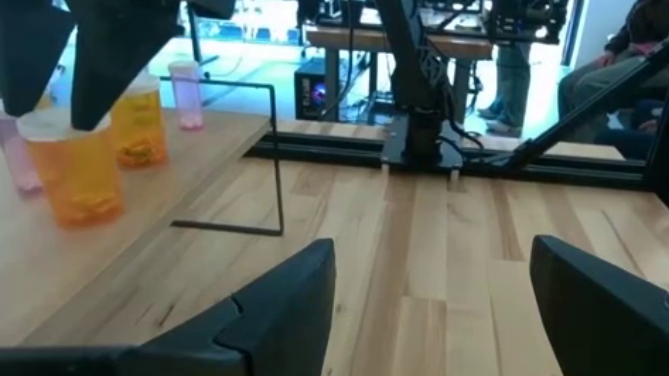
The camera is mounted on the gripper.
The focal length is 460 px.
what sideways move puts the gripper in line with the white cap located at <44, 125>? 20.7 cm left
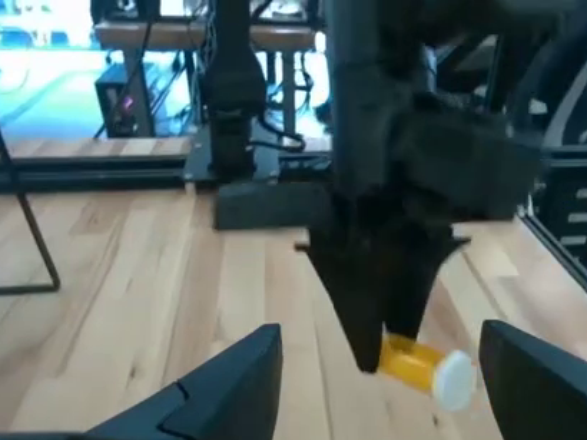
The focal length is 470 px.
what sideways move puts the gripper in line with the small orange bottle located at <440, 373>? 3.9 cm right
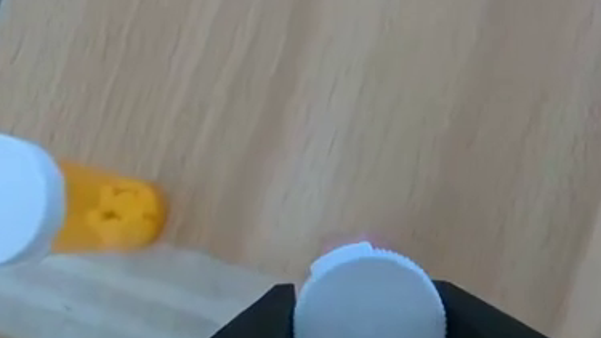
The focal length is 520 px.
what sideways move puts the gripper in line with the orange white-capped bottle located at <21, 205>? 6.7 cm left
